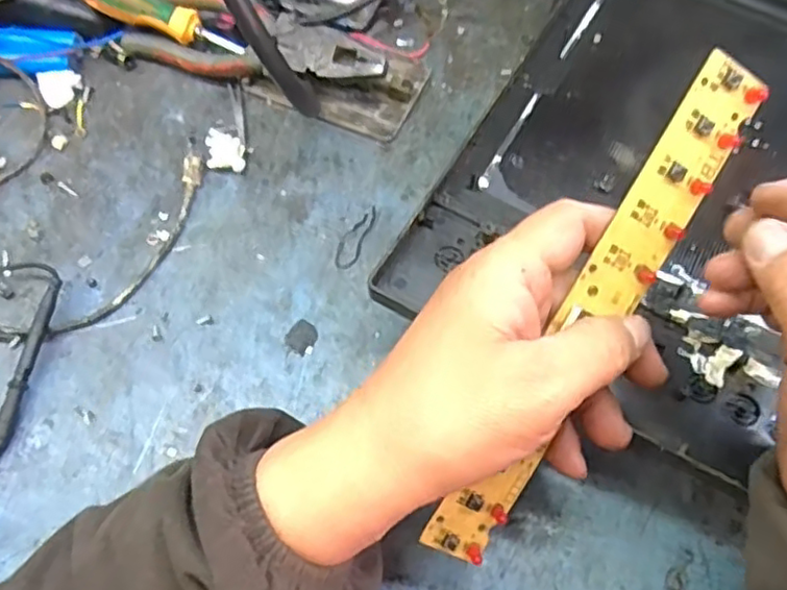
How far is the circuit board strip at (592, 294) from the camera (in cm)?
28.5
